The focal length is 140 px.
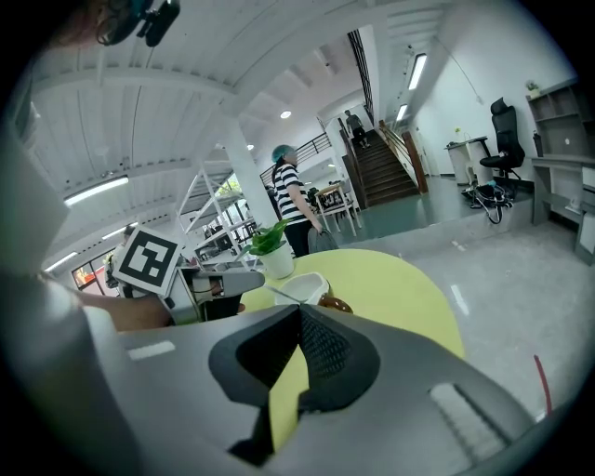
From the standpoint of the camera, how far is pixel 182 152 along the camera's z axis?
6.690ft

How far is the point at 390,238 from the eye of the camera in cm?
129.9

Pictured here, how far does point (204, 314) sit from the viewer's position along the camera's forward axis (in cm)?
14.7

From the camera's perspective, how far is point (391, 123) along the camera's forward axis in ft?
10.30

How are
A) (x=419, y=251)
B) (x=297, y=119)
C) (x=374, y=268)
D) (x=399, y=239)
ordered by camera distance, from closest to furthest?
(x=374, y=268) → (x=419, y=251) → (x=399, y=239) → (x=297, y=119)

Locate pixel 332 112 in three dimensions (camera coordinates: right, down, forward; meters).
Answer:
(1.540, -5.755, 5.231)

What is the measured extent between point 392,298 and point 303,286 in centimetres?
15.4

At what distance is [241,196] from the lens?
76.23 inches

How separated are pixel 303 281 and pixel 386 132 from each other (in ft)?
15.55

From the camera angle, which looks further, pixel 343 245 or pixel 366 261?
pixel 343 245

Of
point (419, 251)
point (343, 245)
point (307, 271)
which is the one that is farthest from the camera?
point (343, 245)

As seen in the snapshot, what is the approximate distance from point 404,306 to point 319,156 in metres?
7.27

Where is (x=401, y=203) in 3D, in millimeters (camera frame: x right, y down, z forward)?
(1781, -574, 2112)

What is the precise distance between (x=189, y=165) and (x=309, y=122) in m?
5.92

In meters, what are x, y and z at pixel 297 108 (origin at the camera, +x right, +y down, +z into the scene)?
(-0.067, -5.936, 5.192)

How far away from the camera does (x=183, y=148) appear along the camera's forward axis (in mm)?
1962

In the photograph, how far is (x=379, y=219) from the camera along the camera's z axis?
74.18 inches

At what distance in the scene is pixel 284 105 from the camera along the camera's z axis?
487.6cm

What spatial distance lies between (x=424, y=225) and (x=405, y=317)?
150.3cm

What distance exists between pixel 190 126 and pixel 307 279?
2.89 metres

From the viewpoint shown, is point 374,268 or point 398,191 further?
point 398,191

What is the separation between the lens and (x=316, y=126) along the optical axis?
576.1cm

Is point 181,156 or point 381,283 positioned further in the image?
point 181,156
